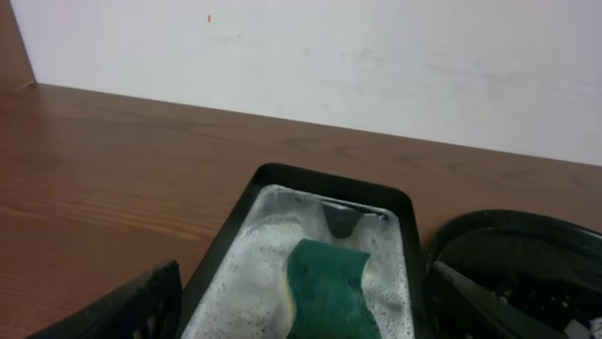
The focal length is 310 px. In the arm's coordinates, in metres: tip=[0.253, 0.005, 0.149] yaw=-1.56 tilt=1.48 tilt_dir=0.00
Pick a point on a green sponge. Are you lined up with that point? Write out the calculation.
Green sponge: pixel (324, 269)
Spot straight below the gripper: below the image
Gap right in the image ≈ 0.038 m
Gap up in the image ≈ 0.117 m
Image right, in the arm's axes = (cos(yaw), sin(yaw)) = (cos(-1.56), sin(-1.56)) = (0.011, -1.000)
Image up, in the arm's axes = (-sin(yaw), cos(yaw)) = (1.000, 0.011)
Move = gap right × image right + gap up × image up = 0.038 × (0.011, -1.000) + 0.117 × (1.000, 0.011) = (0.117, -0.037) m
Goal = tip + move = (0.253, 0.005) + (0.117, -0.037) = (0.370, -0.032) m
Length of the move = √(0.117² + (-0.037)²) = 0.123 m
Lined up (within 0.02 m)? 0.123 ≥ 0.02, so no
